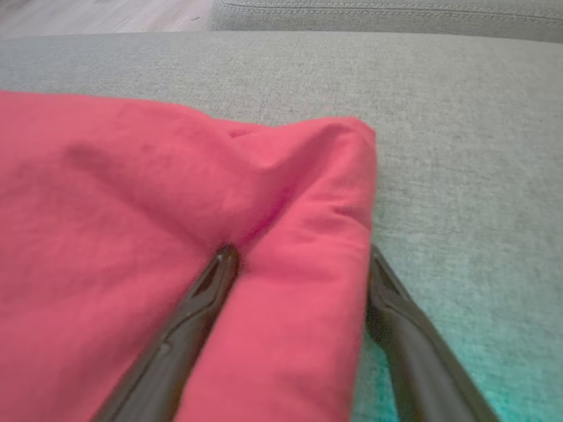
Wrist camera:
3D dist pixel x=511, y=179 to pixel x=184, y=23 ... 128.3 centimeters.
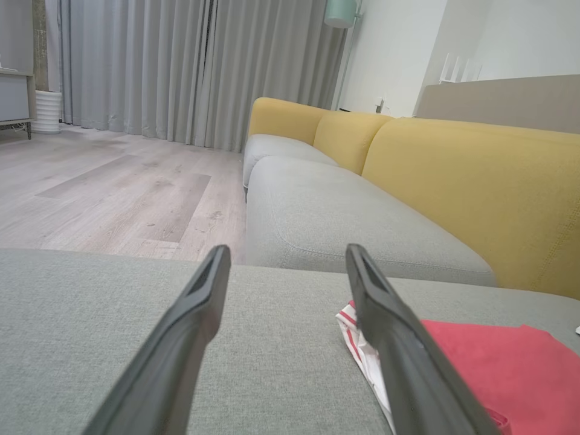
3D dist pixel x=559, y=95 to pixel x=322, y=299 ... 116.7 centimeters.
